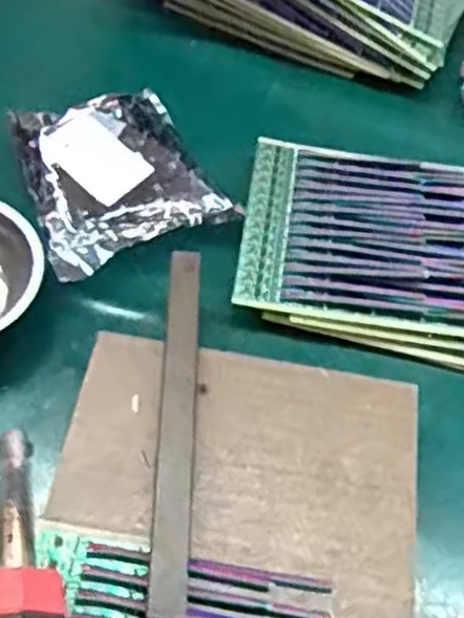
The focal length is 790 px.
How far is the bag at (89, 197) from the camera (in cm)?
58.5
